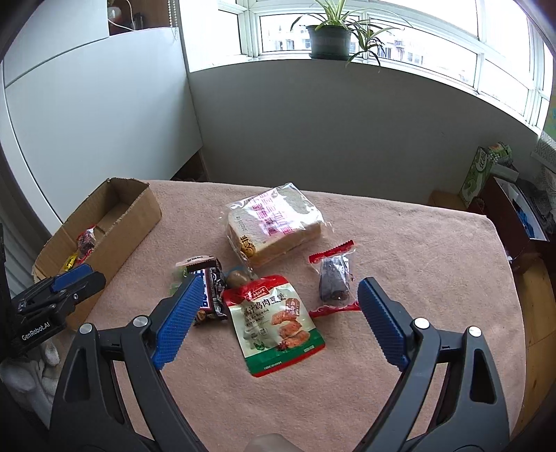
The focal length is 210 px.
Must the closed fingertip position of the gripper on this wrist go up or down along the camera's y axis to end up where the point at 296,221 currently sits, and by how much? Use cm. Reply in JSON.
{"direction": "up", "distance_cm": 3.4}

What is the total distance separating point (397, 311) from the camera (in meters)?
0.076

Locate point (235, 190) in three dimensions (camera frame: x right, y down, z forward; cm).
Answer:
(-7.4, -4.9, 35.6)

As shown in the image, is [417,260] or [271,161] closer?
[417,260]

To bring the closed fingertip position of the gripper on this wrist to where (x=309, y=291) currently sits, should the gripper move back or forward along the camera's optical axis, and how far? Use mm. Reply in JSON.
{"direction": "forward", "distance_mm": 95}

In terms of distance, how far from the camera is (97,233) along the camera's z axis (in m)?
0.302

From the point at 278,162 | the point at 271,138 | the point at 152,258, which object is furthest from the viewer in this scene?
the point at 278,162

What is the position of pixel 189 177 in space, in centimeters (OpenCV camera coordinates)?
(-38.6, -18.3, 85.5)

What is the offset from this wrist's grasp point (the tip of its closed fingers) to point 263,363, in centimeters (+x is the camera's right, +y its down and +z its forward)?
(-1.6, 9.8, 3.9)

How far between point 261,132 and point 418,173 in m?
0.611

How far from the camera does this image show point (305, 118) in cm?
65.7

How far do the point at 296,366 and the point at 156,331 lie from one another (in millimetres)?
153

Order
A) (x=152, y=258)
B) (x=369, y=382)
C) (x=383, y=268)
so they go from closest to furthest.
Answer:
1. (x=369, y=382)
2. (x=383, y=268)
3. (x=152, y=258)

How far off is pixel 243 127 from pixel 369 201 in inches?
22.69

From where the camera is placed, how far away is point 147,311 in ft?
0.675

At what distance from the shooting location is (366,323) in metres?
0.190

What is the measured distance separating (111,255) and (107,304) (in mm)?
70

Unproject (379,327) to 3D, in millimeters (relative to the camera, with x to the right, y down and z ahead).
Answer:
(45, 48, 79)

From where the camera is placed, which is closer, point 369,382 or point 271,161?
point 369,382

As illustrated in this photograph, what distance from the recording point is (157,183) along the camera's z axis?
39.7 cm

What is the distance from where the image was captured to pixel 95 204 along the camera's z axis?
0.309m

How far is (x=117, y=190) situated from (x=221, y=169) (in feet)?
1.843

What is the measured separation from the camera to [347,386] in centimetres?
14.5

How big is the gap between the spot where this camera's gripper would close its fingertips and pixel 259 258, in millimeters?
105

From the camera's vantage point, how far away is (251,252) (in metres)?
0.225

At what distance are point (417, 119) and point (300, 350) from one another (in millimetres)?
738

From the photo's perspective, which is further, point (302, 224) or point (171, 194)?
point (171, 194)
